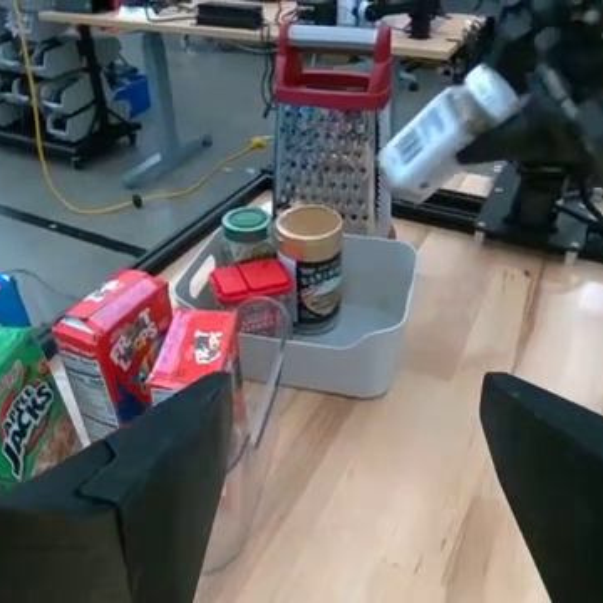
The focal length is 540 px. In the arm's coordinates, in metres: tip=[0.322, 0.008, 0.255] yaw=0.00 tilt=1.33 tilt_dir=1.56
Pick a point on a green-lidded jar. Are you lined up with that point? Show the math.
Green-lidded jar: at (245, 223)
Going straight down, the gripper lands: below the image
Gap right in the image ≈ -0.065 m
Gap up in the image ≈ 0.366 m
Image right, in the arm's axes = (cos(yaw), sin(yaw)) = (cos(0.00), sin(0.00)) = (1.000, 0.000)
Image up, in the arm's axes = (-sin(yaw), cos(yaw)) = (0.000, 1.000)
Move = gap right · image right + gap up · image up = -0.065 · (1.000, 0.000) + 0.366 · (0.000, 1.000) = (-0.065, 0.366) m
Target = tip + move = (0.322, 0.008) + (-0.065, 0.366) = (0.257, 0.374) m
Length of the move = √((-0.065)² + 0.366²) = 0.372 m
Lined up (within 0.02 m)? 0.372 ≥ 0.02, so no
